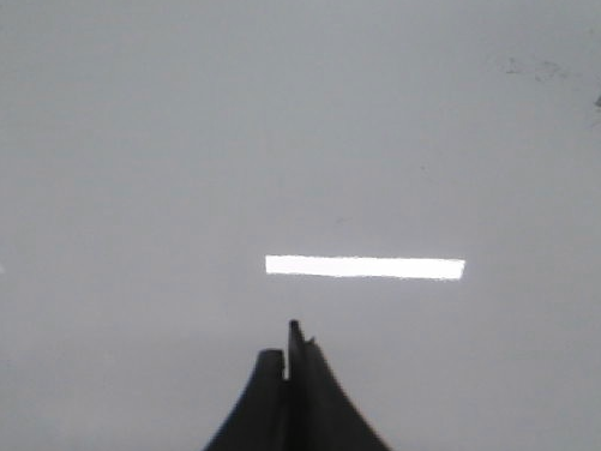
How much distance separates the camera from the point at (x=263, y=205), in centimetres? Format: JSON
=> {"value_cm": 33.3}
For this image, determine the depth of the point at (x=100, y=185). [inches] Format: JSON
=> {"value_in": 13.2}
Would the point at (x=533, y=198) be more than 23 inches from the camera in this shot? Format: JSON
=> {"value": false}
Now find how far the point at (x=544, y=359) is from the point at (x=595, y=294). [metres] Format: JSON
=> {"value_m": 0.045}
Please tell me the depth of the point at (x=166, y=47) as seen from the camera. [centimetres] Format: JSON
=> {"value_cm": 34.5}
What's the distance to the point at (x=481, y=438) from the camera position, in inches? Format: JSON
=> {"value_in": 12.5}
